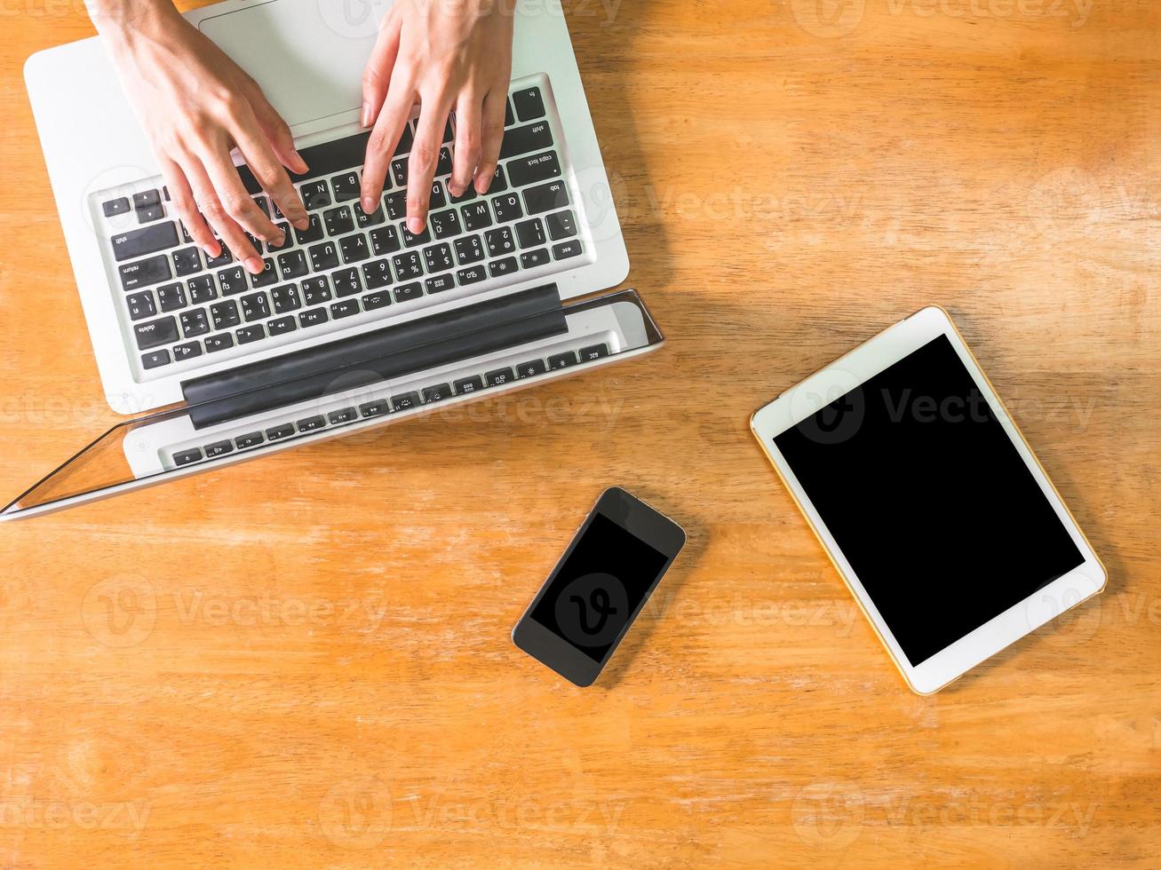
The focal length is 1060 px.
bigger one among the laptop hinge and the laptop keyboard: the laptop keyboard
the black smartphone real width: 58 millimetres
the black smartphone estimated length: 116 millimetres
